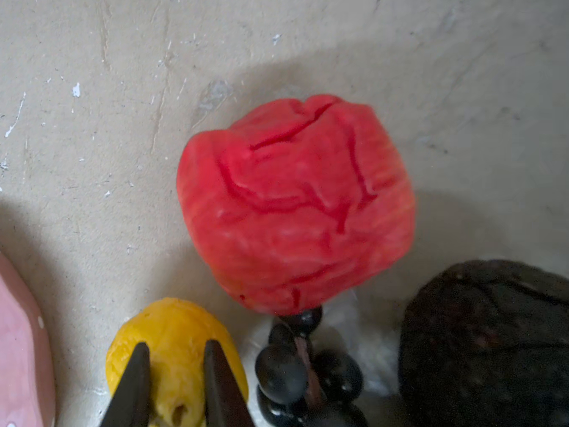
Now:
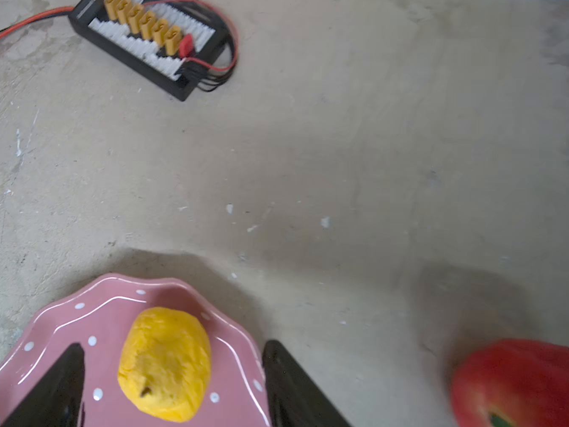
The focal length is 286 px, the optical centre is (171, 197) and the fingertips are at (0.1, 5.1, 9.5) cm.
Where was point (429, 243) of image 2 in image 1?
[188, 61]
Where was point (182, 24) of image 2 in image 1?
out of view
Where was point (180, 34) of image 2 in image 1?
out of view
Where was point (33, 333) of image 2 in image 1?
out of view
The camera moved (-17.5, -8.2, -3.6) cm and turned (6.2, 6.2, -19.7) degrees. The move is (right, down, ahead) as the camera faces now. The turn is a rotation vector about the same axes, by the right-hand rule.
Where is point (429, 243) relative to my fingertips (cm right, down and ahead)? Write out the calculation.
Same point in image 1: (188, 61)
Lens distortion: small
Corrected for the turn = (188, 61) rotated by (-6.2, -6.2, 19.7) degrees = (195, 105)
Shift in x = 195 - 429 = -234 px
Pixels from centre = 195 - 171 = 24 px
Depth = (focal length * move right - pixels from centre * move ahead) / shift = (286 * (-17.5) - 24 * (-3.6)) / (-234) = (-5005 - (-86.4)) / (-234) = -4918.6 / (-234) = 21.0 cm
Right of the camera ~ 19.1 cm
Down from the camera ~ 3.2 cm
Offset = (right, down, depth) - fingertips = (19.1, 3.2, 21.0) - (0.1, 5.1, 9.5) = (19.0, -1.9, 11.5) cm
Between the fingers? no
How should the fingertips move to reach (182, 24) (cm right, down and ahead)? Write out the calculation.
Same point in image 1: out of view, so can't triangulate
Depth by eye ~ 25.5 cm
Right of the camera ~ 1.0 cm
Down from the camera ~ -14.4 cm
Offset = (right, down, depth) - fingertips = (1.0, -14.4, 25.5) - (0.1, 5.1, 9.5) = (0.9, -19.5, 16.0) cm
Between the fingers? no
